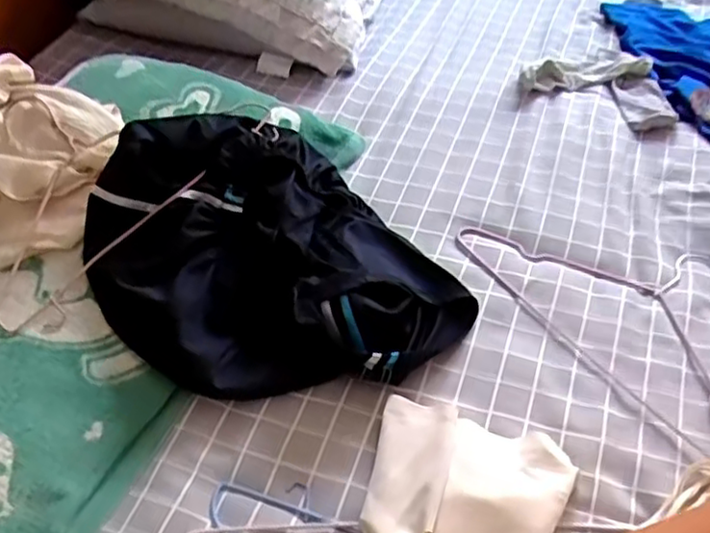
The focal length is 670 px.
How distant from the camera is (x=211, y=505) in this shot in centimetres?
59.7

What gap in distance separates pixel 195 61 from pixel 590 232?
0.672 meters

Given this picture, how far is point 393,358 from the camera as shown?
0.635 meters

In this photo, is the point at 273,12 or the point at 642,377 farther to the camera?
the point at 273,12

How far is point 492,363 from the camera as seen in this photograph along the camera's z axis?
2.212 ft

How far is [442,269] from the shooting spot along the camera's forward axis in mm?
733

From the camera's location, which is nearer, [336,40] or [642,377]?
[642,377]

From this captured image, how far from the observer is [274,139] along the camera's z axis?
31.05 inches

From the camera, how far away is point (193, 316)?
2.157ft

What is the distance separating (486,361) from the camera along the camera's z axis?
676 millimetres

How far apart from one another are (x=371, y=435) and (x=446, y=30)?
73.1cm

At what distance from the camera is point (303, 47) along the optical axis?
97.6cm

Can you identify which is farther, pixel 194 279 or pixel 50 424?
pixel 194 279

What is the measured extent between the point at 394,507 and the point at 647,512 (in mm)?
221

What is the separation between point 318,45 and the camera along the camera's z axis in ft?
3.181

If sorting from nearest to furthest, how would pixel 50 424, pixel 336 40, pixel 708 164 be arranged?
1. pixel 50 424
2. pixel 708 164
3. pixel 336 40

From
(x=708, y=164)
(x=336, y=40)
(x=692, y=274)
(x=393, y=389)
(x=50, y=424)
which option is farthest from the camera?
(x=336, y=40)

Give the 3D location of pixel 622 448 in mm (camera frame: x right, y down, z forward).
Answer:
(245, 167, 614)

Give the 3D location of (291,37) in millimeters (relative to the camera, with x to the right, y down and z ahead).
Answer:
(-91, -332, 971)

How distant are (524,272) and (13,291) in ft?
1.758

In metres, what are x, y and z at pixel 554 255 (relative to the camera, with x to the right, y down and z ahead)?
(0.229, -0.013, 0.768)

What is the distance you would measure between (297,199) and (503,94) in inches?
16.89

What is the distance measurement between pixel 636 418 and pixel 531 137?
38.5 centimetres
